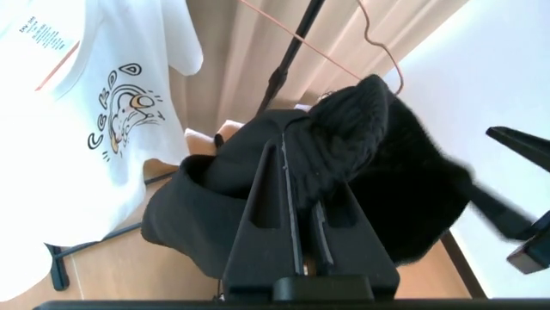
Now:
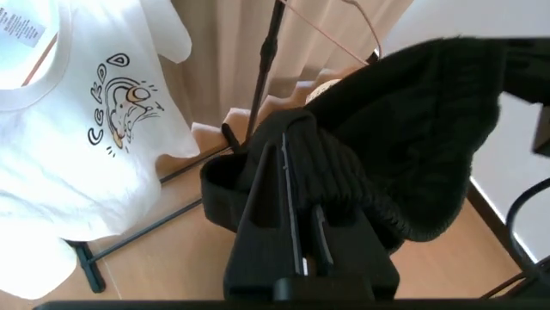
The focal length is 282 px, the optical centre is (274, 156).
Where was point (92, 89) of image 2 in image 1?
[100, 95]
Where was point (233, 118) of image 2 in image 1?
[227, 130]
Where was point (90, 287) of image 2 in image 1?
[52, 283]
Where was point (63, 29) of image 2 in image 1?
[85, 38]
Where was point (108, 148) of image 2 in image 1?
[104, 153]
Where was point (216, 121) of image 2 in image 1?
[210, 131]
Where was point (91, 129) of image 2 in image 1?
[92, 134]
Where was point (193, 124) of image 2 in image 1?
[187, 130]
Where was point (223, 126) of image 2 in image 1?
[217, 136]
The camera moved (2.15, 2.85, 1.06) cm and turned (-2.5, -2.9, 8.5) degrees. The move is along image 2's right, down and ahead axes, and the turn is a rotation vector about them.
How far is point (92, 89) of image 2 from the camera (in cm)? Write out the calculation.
In image 1: (100, 95)
Lens distortion: small
With the camera's turn undone = (100, 95) rotated by (2.5, 2.9, -8.5) degrees = (110, 109)
Parallax in y = 109 − 89 = 20 px
Pixels from centre = 109 − 156 = -47 px
Depth = (focal length × move down − pixels from centre × move ahead) / parallax = (282 × 2.85 − (-47) × 1.06) / 20 = (803.7 − (-49.82)) / 20 = 853.52 / 20 = 42.7 cm
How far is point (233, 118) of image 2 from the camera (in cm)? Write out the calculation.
In image 1: (227, 130)
Lens distortion: small
With the camera's turn undone = (227, 130) rotated by (2.5, 2.9, -8.5) degrees = (237, 124)
Parallax in y = 124 − 118 = 6 px, too small to triangulate
Depth by eye ≈ 140.0 cm
